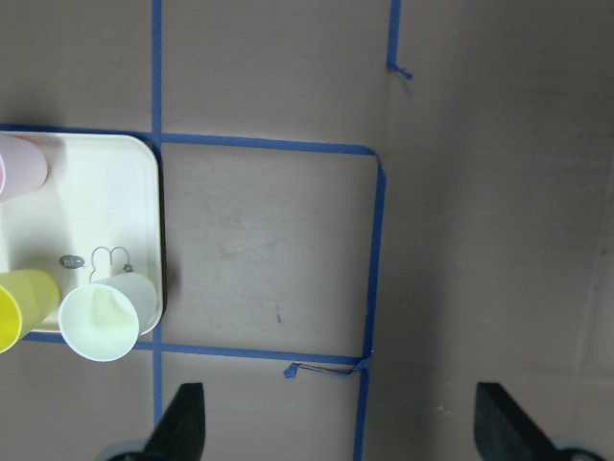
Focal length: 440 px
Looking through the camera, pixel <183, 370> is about 51.8cm away.
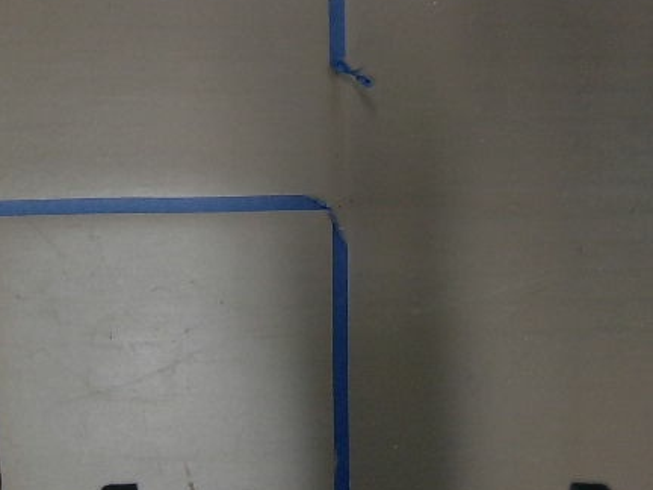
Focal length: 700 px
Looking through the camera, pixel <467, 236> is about 46.4cm away.
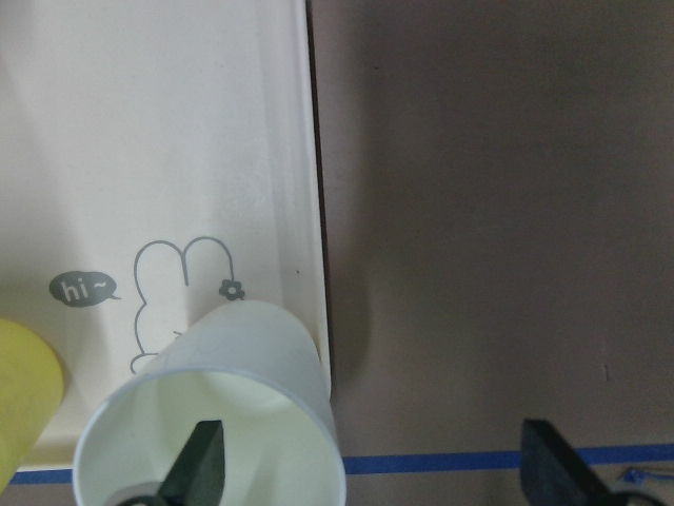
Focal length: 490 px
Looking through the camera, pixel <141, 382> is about 13.5cm away.
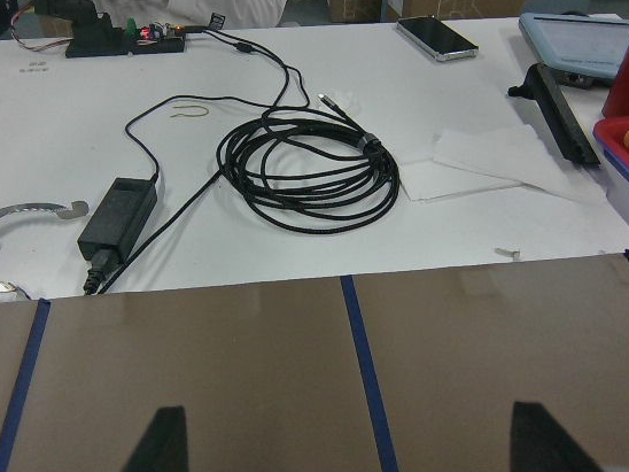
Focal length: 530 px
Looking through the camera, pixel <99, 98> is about 79.0cm away.
